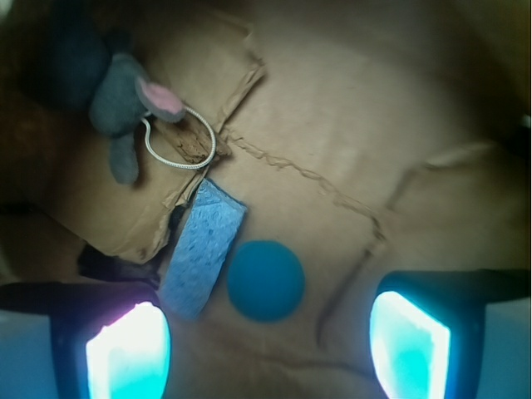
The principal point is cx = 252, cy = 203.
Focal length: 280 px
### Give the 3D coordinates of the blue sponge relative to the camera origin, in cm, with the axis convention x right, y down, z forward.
[-2.6, 2.2, 14.0]

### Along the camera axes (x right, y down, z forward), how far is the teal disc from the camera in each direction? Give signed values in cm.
[0.8, 4.5, 16.1]

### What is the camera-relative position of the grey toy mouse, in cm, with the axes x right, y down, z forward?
[-5.8, -4.8, 12.2]

